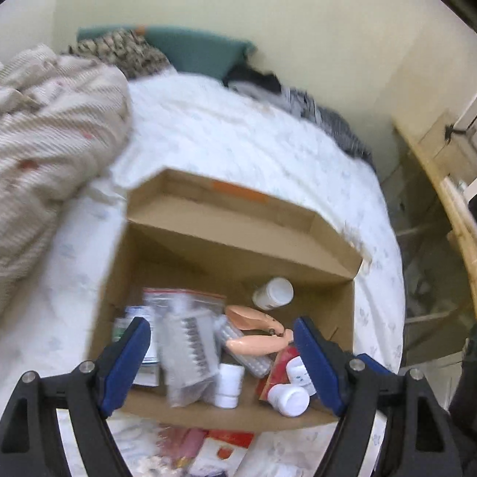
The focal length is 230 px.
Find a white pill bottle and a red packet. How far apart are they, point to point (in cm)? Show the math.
White pill bottle: at (273, 293), depth: about 26.9 cm
Red packet: at (285, 358), depth: about 25.7 cm
Difference in the image plane: about 8.5 cm
Depth difference = 26.9 - 25.7 = 1.2 cm
Distance = sqrt(difference in the image plane^2 + depth difference^2) = sqrt(8.5^2 + 1.2^2) = 8.6 cm
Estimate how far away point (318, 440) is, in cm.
23.5
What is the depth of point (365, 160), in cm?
64.7
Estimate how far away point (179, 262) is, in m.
0.291
